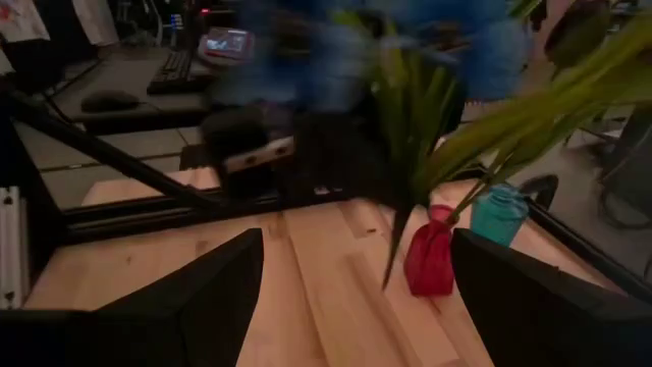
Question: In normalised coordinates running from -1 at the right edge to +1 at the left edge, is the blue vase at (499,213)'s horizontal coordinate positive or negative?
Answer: negative

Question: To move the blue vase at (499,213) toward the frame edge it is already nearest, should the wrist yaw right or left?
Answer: left

